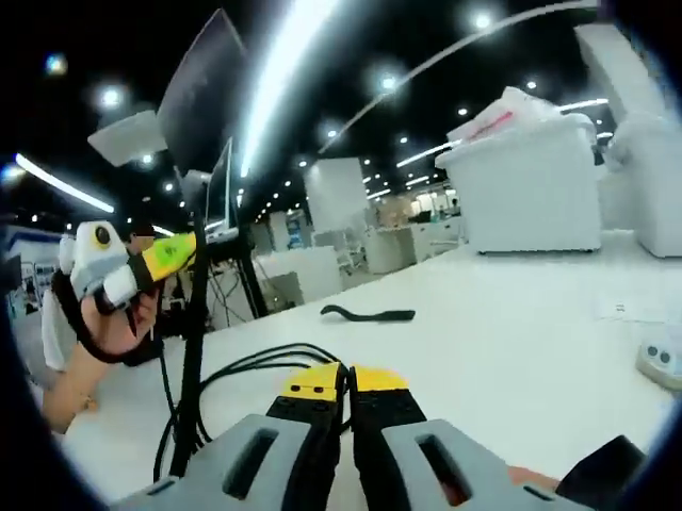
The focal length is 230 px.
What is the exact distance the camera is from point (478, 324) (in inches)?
8.51

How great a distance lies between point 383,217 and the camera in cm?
403.3

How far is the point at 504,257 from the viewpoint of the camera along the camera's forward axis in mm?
448

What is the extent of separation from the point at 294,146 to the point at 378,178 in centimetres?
214.3

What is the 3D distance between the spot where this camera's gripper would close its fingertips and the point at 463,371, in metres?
0.092

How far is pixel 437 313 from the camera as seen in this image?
0.907 ft

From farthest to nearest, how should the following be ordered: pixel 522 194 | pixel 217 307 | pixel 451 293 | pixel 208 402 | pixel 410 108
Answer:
1. pixel 410 108
2. pixel 217 307
3. pixel 522 194
4. pixel 451 293
5. pixel 208 402

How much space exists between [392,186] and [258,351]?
5.280 m

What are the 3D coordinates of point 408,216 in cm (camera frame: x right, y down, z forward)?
(102.7, -72.5, 404.0)

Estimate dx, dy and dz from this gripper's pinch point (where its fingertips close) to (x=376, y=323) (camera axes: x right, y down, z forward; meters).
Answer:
(0.020, 0.035, 0.165)

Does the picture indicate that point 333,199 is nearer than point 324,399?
No

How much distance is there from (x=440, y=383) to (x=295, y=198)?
5401 millimetres

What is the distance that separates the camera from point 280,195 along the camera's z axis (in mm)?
5064

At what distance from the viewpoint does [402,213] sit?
13.266 ft

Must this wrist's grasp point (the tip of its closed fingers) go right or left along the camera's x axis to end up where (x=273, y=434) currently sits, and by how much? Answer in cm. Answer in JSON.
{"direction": "left", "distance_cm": 3.5}

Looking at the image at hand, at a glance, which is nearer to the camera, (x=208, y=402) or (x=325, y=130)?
(x=208, y=402)

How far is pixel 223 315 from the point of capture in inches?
57.42

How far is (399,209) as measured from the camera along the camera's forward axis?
4045 millimetres

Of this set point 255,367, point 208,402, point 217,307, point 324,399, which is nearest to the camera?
point 324,399

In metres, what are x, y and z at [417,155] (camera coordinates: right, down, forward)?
(1.527, -2.382, 4.851)

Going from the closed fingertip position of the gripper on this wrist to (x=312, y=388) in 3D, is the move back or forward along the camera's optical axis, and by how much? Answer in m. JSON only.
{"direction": "back", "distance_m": 0.050}

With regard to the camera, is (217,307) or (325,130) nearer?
(217,307)

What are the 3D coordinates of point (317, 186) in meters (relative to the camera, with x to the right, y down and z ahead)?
(-0.805, -1.547, 4.847)

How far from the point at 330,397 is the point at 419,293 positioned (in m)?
0.324

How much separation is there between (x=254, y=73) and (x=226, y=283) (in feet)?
7.588

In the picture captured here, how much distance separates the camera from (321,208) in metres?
4.889

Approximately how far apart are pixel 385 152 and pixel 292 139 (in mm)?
2315
